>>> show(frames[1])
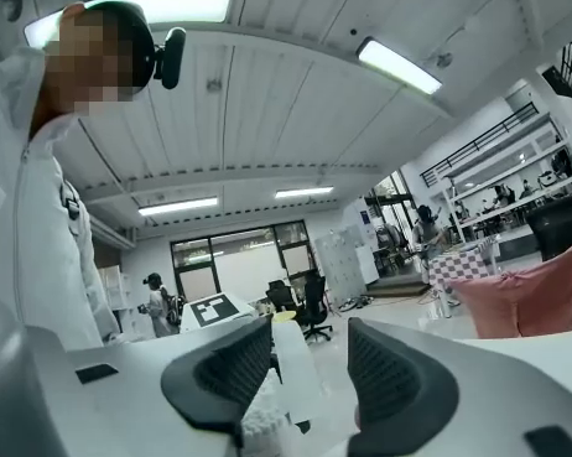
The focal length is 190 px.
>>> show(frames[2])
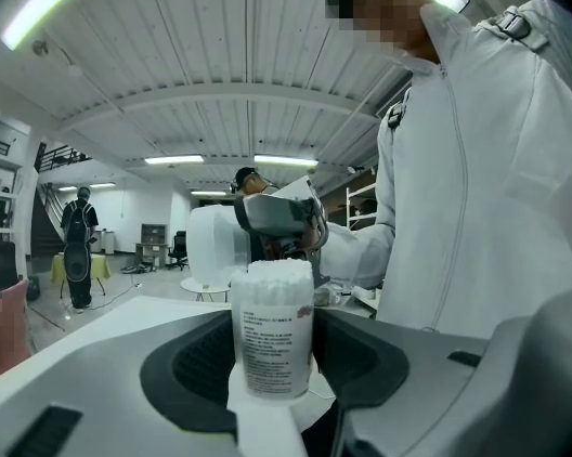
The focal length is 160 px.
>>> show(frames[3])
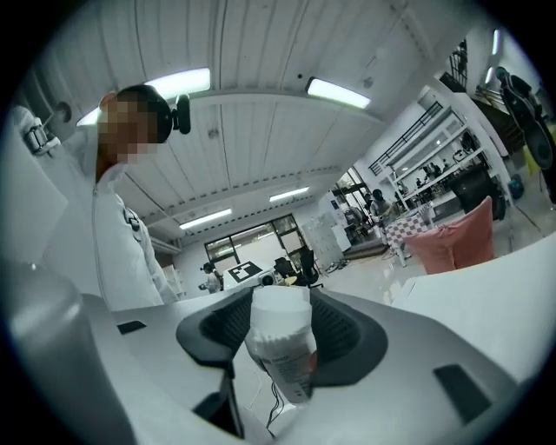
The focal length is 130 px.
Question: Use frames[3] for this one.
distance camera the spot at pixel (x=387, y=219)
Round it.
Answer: about 2.1 m

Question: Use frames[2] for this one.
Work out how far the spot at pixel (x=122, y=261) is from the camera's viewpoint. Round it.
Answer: about 3.4 m

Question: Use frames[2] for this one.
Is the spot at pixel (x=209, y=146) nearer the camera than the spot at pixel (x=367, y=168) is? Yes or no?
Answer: yes

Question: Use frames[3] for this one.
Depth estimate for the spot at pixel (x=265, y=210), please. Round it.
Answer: about 5.1 m

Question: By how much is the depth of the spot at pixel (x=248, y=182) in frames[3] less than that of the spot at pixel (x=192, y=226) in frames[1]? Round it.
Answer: 1.5 m

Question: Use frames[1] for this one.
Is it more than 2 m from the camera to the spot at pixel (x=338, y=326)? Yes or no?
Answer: yes

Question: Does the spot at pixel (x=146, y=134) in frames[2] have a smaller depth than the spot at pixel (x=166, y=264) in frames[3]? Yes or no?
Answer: yes

